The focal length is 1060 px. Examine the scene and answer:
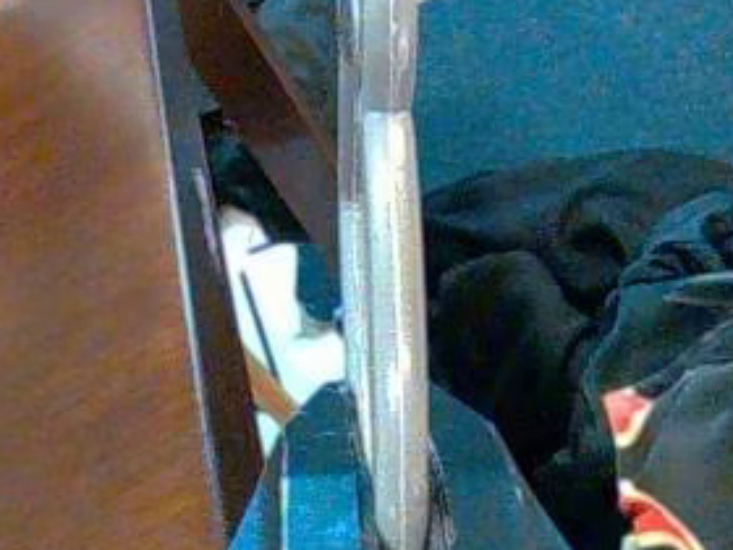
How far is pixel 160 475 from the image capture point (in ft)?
0.675

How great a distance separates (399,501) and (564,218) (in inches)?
17.32

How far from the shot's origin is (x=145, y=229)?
26.9cm

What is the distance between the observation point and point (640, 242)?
1.513 feet

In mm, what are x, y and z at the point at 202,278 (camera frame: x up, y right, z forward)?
(-1, -40, 254)

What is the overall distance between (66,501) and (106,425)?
0.060 feet

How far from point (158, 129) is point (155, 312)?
0.078 m

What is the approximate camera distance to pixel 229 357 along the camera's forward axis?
237mm

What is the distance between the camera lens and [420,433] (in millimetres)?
76

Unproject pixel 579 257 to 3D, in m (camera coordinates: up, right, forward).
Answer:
(0.008, 0.094, 0.486)

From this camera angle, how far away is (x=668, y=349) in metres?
0.377

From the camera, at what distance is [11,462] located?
0.755 ft

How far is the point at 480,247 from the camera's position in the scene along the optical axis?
531 millimetres

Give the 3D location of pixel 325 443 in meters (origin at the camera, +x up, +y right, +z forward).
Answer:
(-0.014, -0.004, 0.090)

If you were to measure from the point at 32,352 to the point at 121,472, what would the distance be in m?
0.058

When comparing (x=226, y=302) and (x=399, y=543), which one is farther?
(x=226, y=302)

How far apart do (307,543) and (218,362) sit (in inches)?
6.13

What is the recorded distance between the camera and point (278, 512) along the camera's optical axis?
0.082m

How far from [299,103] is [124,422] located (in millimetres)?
521
